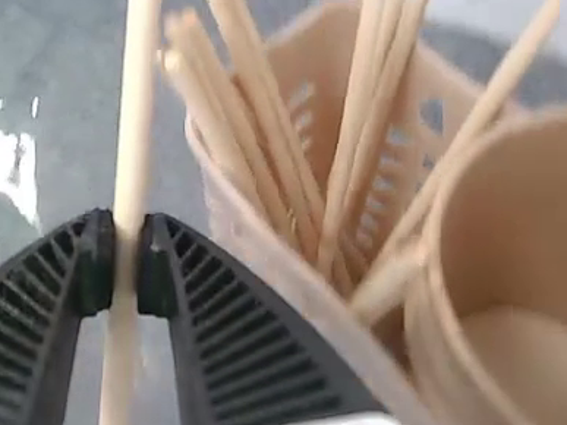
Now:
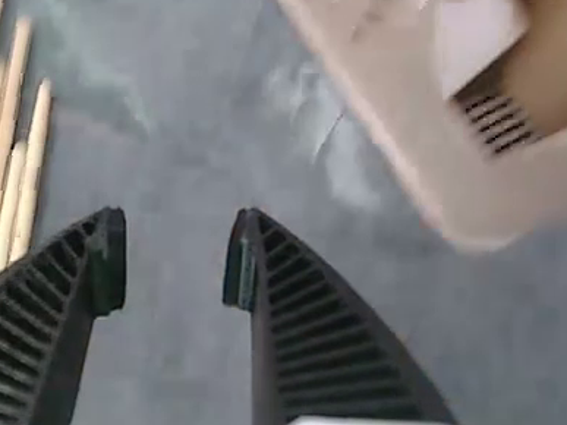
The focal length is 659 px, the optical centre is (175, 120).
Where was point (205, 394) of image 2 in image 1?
out of view
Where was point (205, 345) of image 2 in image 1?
out of view
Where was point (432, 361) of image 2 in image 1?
out of view
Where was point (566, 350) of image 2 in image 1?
out of view
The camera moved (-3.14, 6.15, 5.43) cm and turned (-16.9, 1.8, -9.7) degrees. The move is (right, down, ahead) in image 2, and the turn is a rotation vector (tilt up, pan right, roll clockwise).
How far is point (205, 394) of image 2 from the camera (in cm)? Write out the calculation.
Same point in image 1: out of view, so can't triangulate
Depth: about 22.6 cm
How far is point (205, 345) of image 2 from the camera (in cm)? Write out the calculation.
Same point in image 1: out of view, so can't triangulate
Depth: about 23.2 cm
